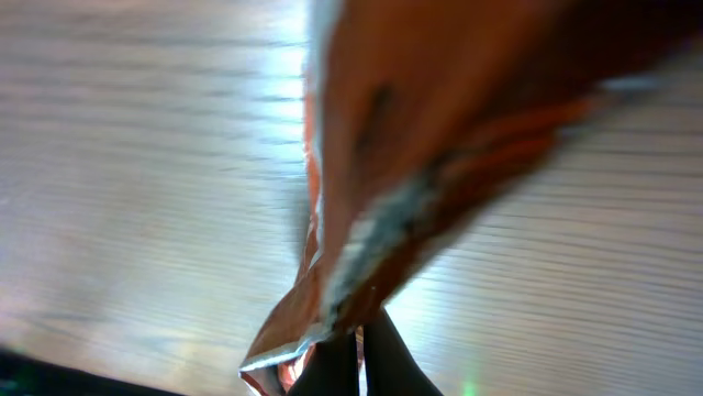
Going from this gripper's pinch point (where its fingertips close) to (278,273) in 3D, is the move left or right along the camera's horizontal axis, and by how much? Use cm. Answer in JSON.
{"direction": "left", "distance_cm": 2.5}

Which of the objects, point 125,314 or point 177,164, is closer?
point 177,164

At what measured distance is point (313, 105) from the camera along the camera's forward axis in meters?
0.073

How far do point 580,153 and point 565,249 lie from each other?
3.2 centimetres

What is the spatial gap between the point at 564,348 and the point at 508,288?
0.152ft

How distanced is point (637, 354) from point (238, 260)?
144 mm

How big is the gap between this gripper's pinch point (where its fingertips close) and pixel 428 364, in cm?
9.4

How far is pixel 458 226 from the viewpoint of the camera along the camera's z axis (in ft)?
0.302

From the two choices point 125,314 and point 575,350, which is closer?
point 575,350

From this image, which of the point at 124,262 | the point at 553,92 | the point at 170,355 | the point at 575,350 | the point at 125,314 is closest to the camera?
the point at 553,92

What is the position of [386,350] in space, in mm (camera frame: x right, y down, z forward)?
(7, 28, 64)

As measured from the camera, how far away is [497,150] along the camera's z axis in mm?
73

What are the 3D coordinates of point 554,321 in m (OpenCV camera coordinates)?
(0.068, 0.042, 0.117)

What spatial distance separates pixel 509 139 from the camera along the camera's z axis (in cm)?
7.0

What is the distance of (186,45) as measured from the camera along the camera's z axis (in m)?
0.069

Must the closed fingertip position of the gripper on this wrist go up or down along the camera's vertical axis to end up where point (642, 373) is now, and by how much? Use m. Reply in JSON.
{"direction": "down", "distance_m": 0.031}

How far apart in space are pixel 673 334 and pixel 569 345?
3.0 centimetres

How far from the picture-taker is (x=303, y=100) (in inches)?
2.87

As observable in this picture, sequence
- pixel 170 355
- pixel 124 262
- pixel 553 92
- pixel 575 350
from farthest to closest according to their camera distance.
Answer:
1. pixel 170 355
2. pixel 124 262
3. pixel 575 350
4. pixel 553 92

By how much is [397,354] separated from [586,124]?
0.180 ft

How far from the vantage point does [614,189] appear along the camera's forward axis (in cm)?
7.4

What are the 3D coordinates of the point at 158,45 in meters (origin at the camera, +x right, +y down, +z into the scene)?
(-0.037, -0.030, 0.070)

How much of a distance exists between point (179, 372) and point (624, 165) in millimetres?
330

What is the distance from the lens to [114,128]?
0.295ft

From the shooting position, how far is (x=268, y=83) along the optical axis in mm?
71

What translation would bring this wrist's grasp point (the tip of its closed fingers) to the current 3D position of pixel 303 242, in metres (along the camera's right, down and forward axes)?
(-0.014, -0.020, 0.017)

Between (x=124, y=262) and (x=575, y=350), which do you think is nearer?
(x=575, y=350)
